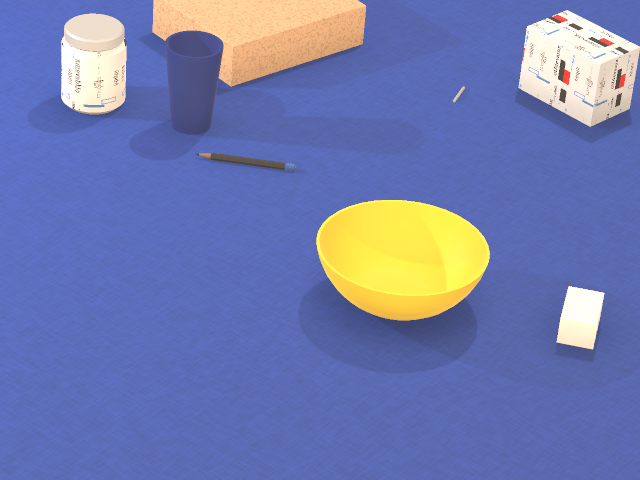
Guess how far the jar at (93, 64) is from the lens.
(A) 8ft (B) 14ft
(A)
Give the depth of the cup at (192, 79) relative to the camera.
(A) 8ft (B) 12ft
(A)
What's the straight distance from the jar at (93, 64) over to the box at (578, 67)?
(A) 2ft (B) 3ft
(A)
